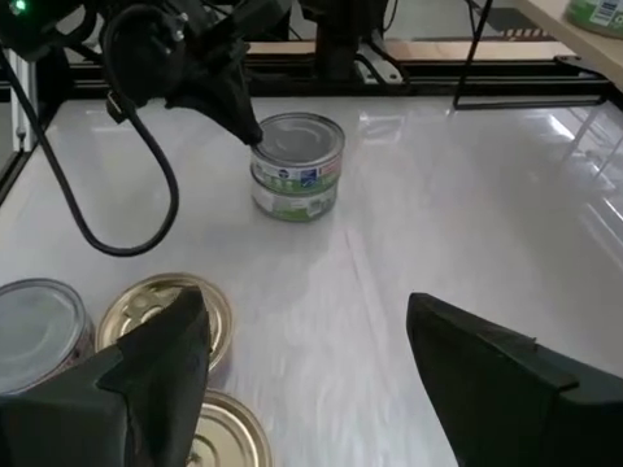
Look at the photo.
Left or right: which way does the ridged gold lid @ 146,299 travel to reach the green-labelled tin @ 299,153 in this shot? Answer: Right
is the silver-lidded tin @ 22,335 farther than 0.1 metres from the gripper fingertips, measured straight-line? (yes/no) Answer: Yes
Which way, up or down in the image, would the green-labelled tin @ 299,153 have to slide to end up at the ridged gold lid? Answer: Down
